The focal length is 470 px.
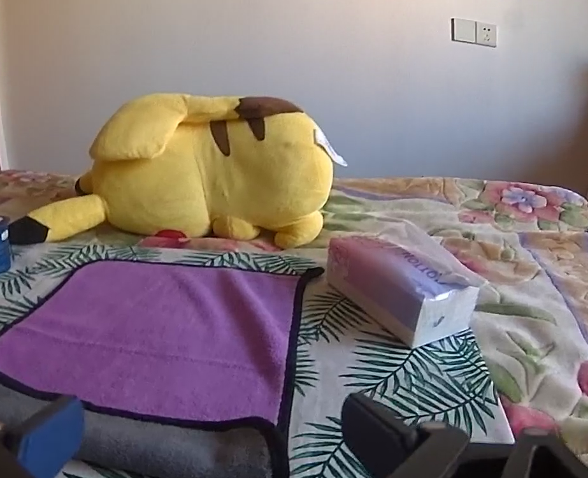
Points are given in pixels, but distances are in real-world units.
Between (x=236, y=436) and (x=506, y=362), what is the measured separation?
11.58 inches

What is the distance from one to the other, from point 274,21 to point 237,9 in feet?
0.449

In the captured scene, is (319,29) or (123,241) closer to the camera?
(123,241)

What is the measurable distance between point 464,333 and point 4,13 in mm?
2030

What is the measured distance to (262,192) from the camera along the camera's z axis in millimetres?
682

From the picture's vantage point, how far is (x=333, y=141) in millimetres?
1672

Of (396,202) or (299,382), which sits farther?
(396,202)

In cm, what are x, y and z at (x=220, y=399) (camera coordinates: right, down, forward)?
(-5.3, 12.1, 33.8)

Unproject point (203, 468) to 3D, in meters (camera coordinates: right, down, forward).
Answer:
(-0.052, 0.138, 0.258)

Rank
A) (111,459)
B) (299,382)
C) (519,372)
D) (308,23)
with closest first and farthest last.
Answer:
(111,459)
(299,382)
(519,372)
(308,23)

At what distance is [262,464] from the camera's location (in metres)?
0.255

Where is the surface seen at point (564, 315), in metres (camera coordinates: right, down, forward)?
(0.352, 0.086, 0.530)

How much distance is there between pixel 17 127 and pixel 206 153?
1514mm

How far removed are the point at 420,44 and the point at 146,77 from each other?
99.6 centimetres

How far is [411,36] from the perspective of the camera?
151.0cm

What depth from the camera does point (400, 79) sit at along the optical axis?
156.8cm

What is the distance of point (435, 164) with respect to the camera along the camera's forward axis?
166.2 centimetres

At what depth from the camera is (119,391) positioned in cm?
33.6

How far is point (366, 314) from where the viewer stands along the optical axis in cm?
48.1

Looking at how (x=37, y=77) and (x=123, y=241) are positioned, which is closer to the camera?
(x=123, y=241)

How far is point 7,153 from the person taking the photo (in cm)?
178.0

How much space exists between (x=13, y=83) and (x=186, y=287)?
5.640 ft

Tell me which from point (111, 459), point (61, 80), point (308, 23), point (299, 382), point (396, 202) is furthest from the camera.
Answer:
point (61, 80)
